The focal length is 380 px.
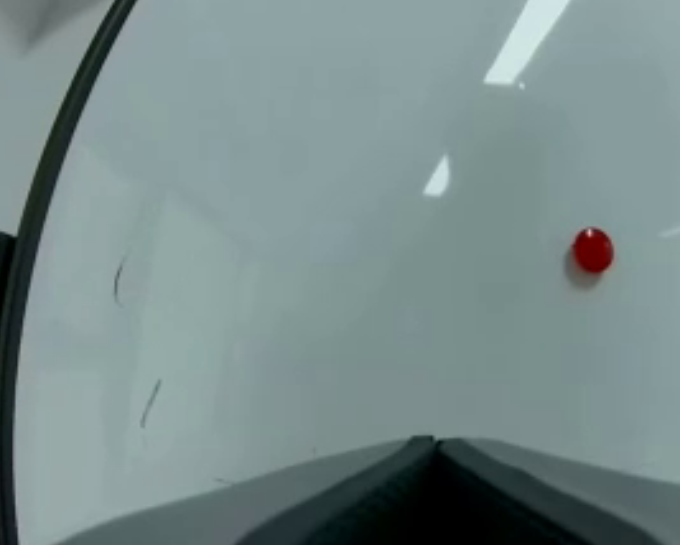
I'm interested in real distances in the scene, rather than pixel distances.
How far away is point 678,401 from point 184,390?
0.325m

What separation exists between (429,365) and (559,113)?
7.92 inches

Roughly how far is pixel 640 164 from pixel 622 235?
0.065 m

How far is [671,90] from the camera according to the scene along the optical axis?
0.765 ft

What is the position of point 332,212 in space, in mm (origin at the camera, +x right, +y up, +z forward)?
(-5, 36, 232)

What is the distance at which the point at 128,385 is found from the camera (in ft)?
0.738

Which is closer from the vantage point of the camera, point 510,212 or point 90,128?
point 510,212

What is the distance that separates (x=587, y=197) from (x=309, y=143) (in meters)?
0.190

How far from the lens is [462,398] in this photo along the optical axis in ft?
0.692

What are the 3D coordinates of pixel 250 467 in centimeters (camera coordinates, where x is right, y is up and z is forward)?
(-5.4, -11.1, 21.3)

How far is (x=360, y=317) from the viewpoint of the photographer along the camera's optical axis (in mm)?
222

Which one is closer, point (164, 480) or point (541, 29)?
point (164, 480)

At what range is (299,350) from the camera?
8.72 inches

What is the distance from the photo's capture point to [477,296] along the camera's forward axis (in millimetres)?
219

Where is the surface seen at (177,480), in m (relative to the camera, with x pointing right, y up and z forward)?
(-0.100, -0.121, 0.215)

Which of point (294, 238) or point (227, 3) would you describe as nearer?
point (294, 238)

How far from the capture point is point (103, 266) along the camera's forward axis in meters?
0.237

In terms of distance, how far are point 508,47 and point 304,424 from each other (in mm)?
296

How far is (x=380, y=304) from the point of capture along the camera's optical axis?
222mm

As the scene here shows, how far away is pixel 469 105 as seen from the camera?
238 millimetres

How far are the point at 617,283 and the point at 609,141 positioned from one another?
110mm
